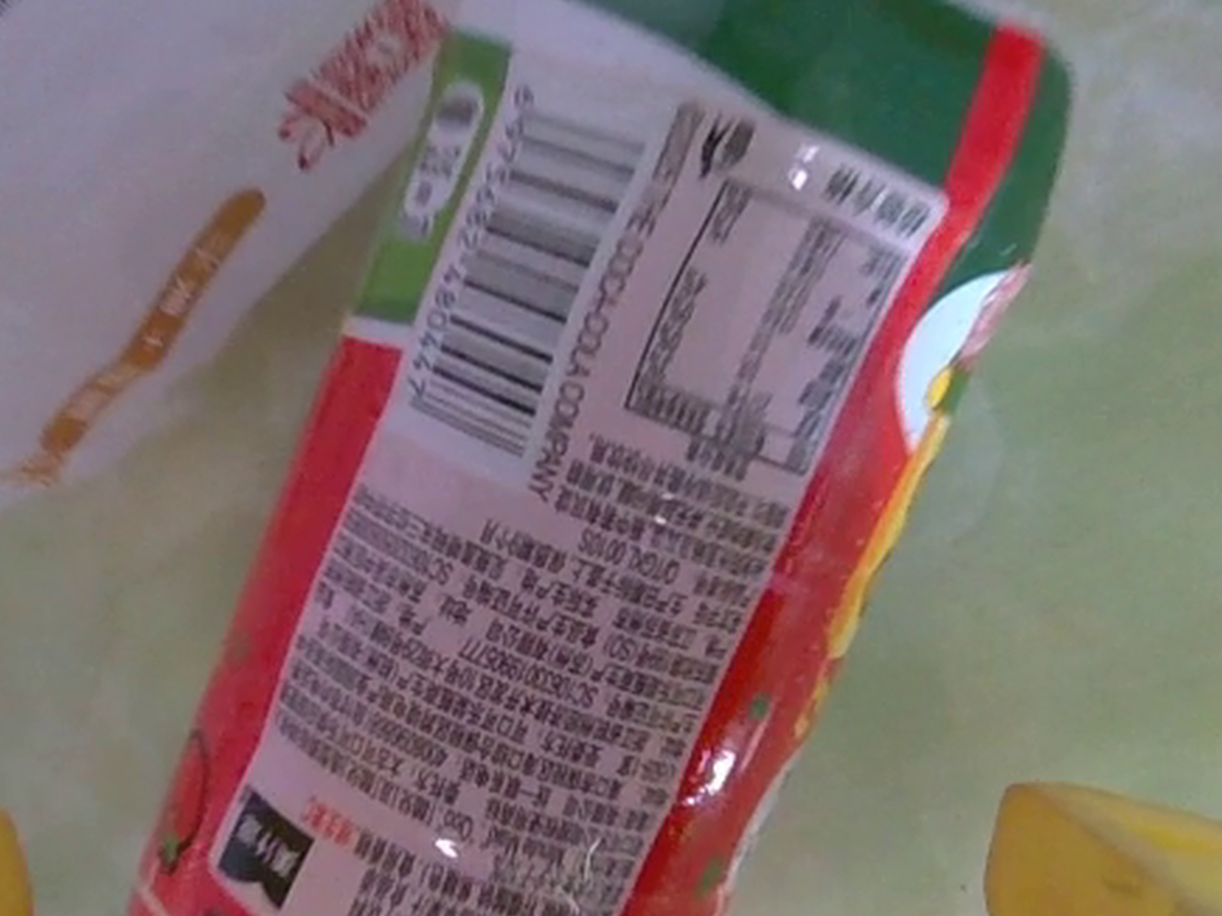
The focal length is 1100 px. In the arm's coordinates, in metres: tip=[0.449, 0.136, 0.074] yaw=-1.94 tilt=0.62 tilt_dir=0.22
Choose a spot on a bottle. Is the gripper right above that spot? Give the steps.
Bottle: pixel (706, 251)
Going straight down, the gripper lands at: (506, 852)
Offset right in the picture ≈ 0.020 m
Offset up in the picture ≈ 0.049 m
Picture right, in the arm's axes = (cos(yaw), sin(yaw)) = (cos(-1.94), sin(-1.94)) = (-0.361, -0.933)
Picture up, in the arm's axes = (-sin(yaw), cos(yaw)) = (0.933, -0.361)
Move = offset right × picture right + offset up × picture up = 0.020 × (-0.361, -0.933) + 0.049 × (0.933, -0.361) = (0.038, -0.036) m
Target = tip + move = (0.449, 0.136) + (0.038, -0.036) = (0.487, 0.100) m
Distance to move = √(0.038² + (-0.036)²) = 0.052 m
Lined up (within 0.02 m)? 0.052 ≥ 0.02, so no
